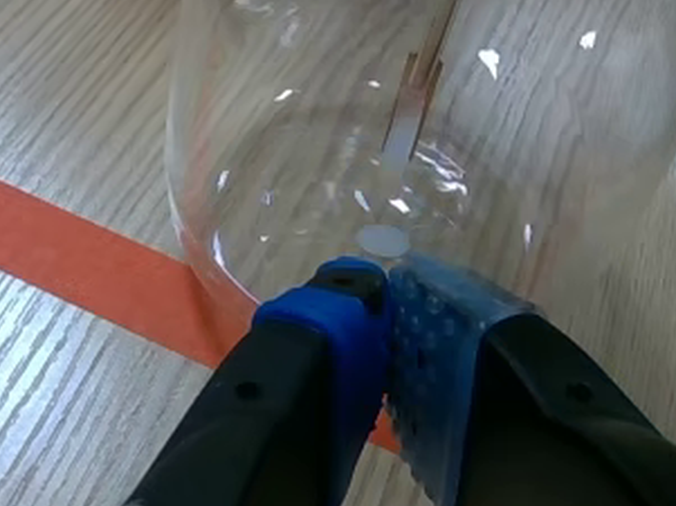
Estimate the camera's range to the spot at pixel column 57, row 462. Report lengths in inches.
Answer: About 6.5 in.
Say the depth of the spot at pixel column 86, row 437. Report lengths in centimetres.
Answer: About 16.9 cm.
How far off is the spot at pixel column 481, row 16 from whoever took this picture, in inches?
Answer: About 5.2 in.
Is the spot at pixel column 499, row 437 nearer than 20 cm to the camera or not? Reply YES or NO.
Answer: YES.
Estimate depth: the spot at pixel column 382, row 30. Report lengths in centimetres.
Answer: About 13.6 cm.
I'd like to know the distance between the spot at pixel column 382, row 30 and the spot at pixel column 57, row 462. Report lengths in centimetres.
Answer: About 10.0 cm.
